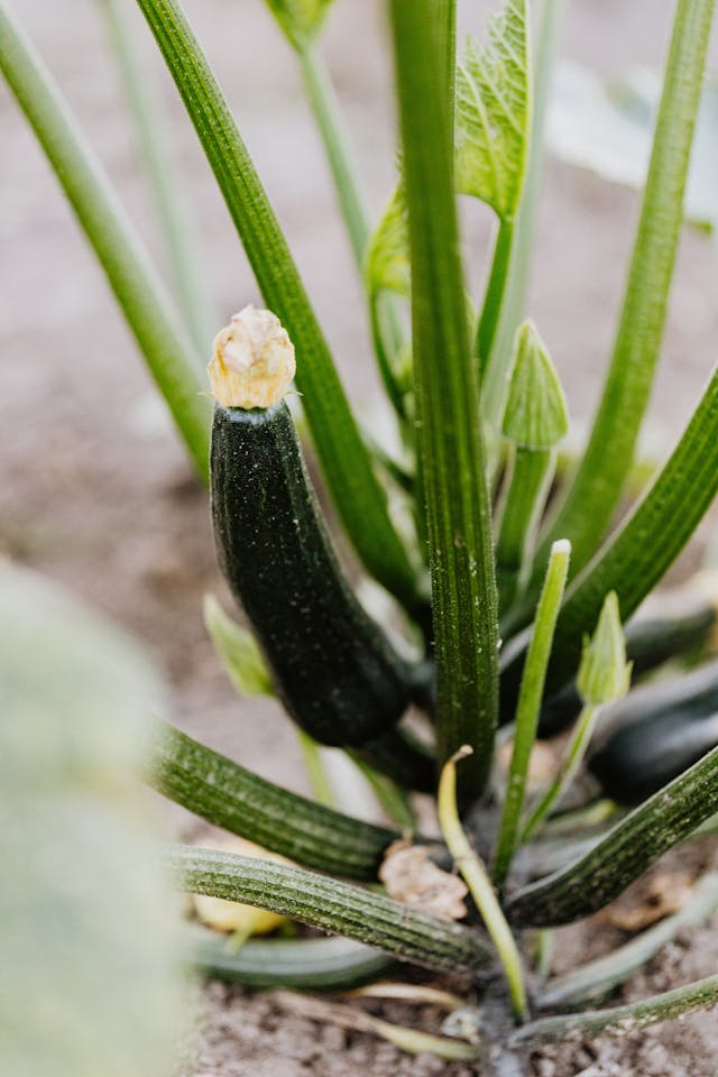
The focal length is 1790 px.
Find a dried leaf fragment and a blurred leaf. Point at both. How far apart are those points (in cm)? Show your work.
Dried leaf fragment: at (422, 882), depth ~ 66.3 cm
Blurred leaf: at (390, 248), depth ~ 65.9 cm
Gap across the image ~ 23.4 cm
Depth gap = 66.3 - 65.9 = 0.4 cm
Straight-line distance = sqrt(gap across the image**2 + depth gap**2) = sqrt(23.4**2 + 0.4**2) = 23.4 cm
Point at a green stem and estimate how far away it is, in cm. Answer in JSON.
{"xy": [351, 209], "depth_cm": 77.6}
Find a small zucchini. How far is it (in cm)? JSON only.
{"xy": [291, 551], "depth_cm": 62.2}
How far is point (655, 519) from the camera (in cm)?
65.1
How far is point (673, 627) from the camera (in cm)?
77.5
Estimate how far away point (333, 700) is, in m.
0.674
